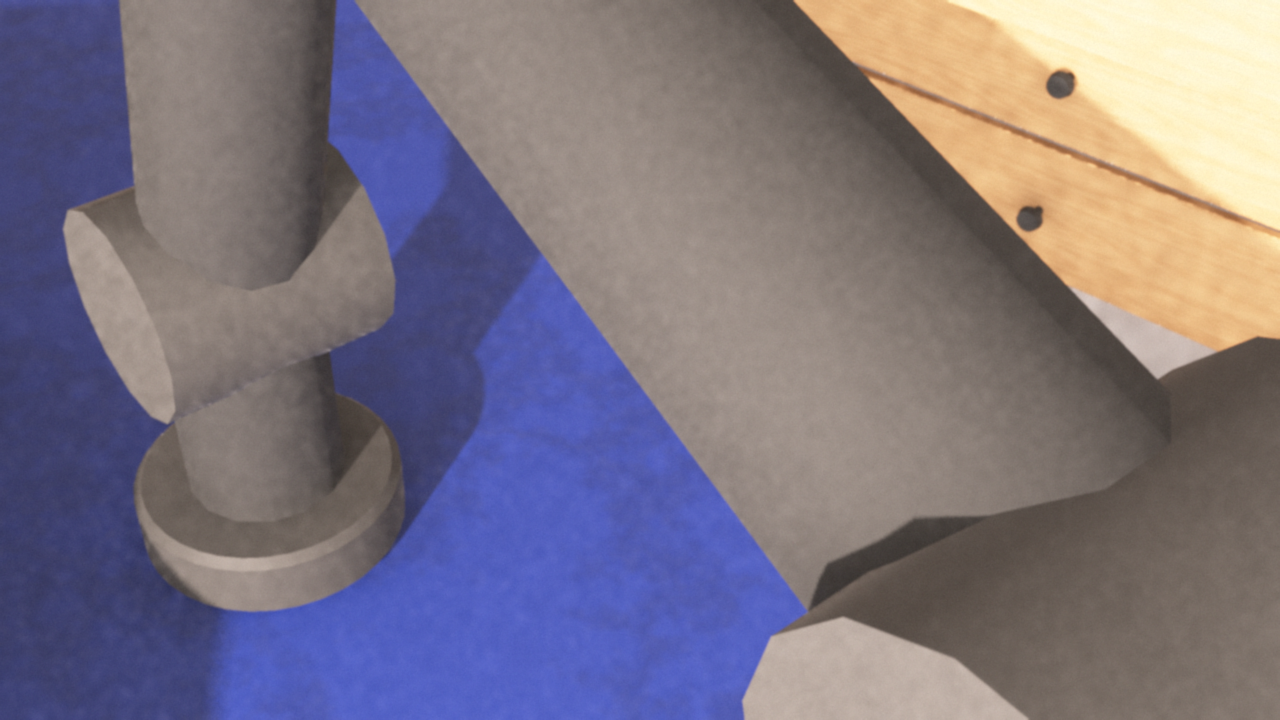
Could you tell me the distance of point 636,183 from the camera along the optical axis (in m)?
0.277

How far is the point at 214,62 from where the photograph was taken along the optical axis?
507mm

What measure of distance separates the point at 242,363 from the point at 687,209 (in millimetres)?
387

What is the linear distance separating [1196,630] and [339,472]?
55.5 centimetres

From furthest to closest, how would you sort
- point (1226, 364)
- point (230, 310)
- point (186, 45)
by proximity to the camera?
point (230, 310)
point (186, 45)
point (1226, 364)

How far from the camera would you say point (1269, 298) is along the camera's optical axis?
58.25 inches

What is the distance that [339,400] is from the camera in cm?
75.9

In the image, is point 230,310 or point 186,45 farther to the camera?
point 230,310

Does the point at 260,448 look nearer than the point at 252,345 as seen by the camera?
No

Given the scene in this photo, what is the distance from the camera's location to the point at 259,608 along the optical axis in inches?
27.35

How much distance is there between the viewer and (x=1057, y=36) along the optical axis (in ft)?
4.519

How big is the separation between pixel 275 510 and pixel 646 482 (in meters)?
0.185

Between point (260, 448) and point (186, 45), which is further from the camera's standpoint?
point (260, 448)

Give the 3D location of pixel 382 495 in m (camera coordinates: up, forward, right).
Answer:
(-0.063, 0.711, -0.119)

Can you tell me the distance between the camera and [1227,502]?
223 millimetres

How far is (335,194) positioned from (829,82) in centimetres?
38.2

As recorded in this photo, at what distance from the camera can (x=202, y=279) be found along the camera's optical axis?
0.596m

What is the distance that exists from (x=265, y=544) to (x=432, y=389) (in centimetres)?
16.0

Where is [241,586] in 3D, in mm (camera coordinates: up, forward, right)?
(-101, 685, -177)

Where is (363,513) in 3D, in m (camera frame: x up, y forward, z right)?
(-0.070, 0.701, -0.126)

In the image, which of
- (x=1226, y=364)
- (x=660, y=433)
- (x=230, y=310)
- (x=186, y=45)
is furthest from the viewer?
(x=660, y=433)

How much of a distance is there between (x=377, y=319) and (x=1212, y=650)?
0.496m

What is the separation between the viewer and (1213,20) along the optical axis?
1.277 metres
